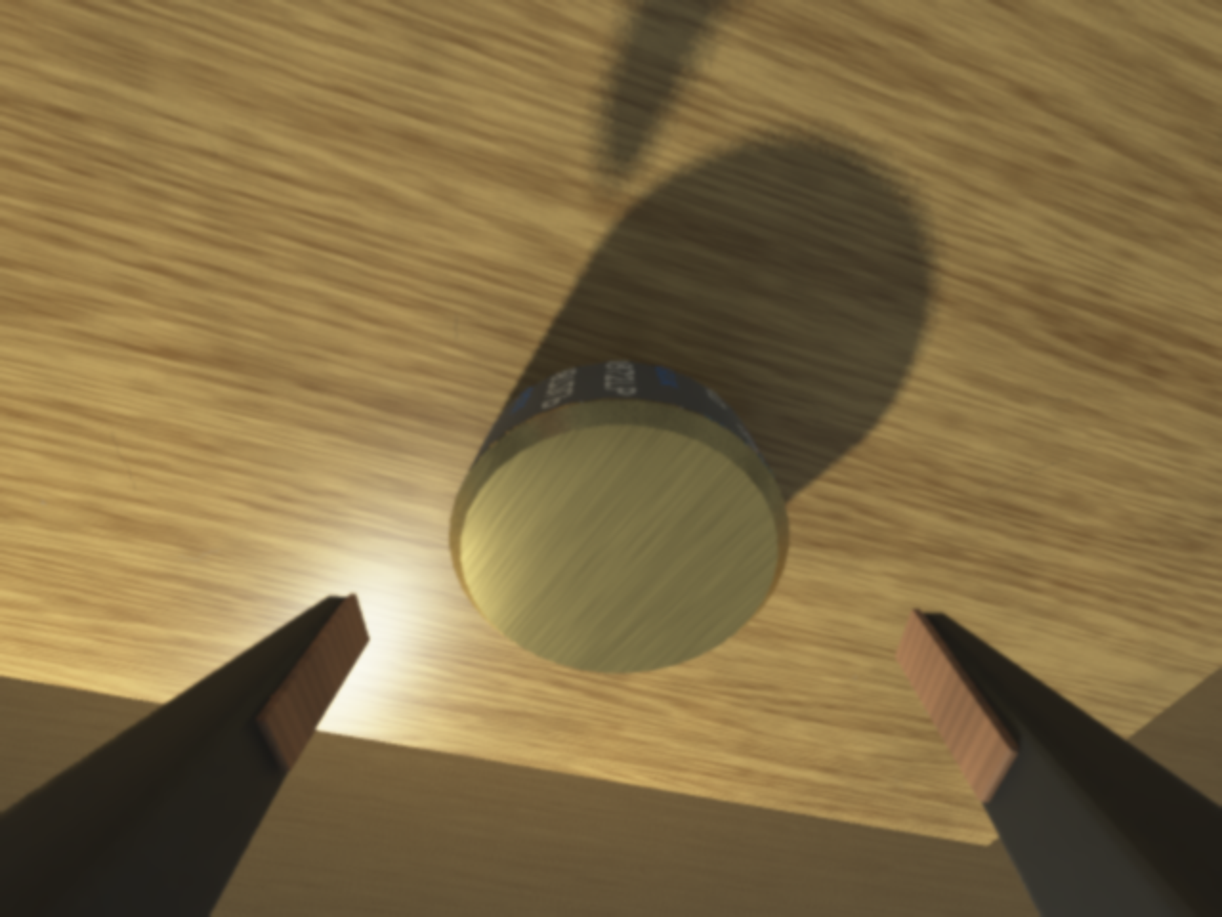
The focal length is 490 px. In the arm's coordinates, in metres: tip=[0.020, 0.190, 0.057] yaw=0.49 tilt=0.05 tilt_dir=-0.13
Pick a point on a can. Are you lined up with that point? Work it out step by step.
Can: pixel (619, 520)
Where the gripper would land: (625, 553)
Gap right in the image ≈ -0.002 m
Gap up in the image ≈ 0.010 m
Image right, in the arm's axes = (cos(yaw), sin(yaw)) = (cos(0.49), sin(0.49)) = (0.882, 0.471)
Image up, in the arm's axes = (-sin(yaw), cos(yaw)) = (-0.471, 0.882)
Move = gap right · image right + gap up · image up = -0.002 · (0.882, 0.471) + 0.010 · (-0.471, 0.882) = (-0.006, 0.008) m
New position = tip + move = (0.020, 0.190) + (-0.006, 0.008) = (0.014, 0.198) m
Distance to move = √((-0.006)² + 0.008²) = 0.010 m
Lined up (within 0.02 m)? 0.010 < 0.02, so yes
